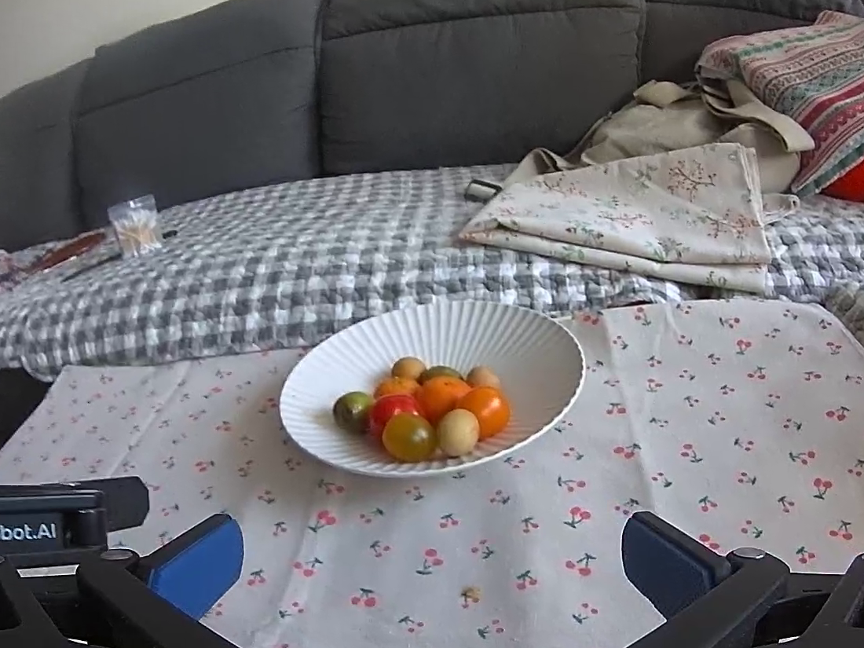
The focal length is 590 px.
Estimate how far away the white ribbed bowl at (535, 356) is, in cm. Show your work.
Real size ≈ 20.9 cm
Edges: (282, 420), (584, 357)
Size in the image = √((584 - 282)² + (420 - 357)²) = 309 px
Depth = focal length × real size / size in the image = 590 × 20.9 / 309 = 39.9 cm
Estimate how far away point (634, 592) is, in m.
0.27
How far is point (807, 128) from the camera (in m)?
0.54
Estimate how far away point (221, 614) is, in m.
0.29
